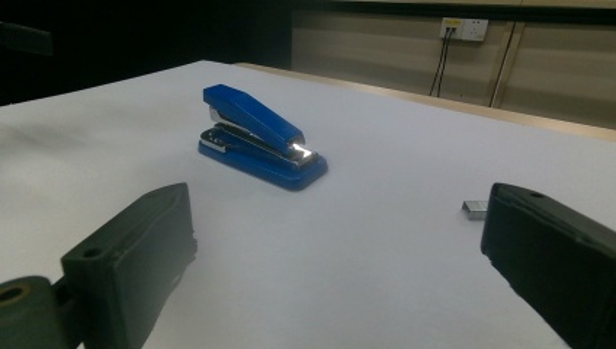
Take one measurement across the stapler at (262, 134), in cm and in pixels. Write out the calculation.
Actual size ≈ 5.6 cm
Endpoints: (247, 171), (272, 113)
Apparent size = sqrt((272 - 247)^2 + (171 - 113)^2) = 63 px
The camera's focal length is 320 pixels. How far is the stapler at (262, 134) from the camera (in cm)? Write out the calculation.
Depth = focal length * actual size / apparent size = 320 * 5.6 / 63 = 28.4 cm
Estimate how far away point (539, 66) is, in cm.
119.8
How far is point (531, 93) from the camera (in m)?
1.248
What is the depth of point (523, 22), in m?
1.163
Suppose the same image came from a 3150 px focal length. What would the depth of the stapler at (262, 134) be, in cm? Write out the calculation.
Depth = focal length * actual size / apparent size = 3150 * 5.6 / 63 = 280.0 cm
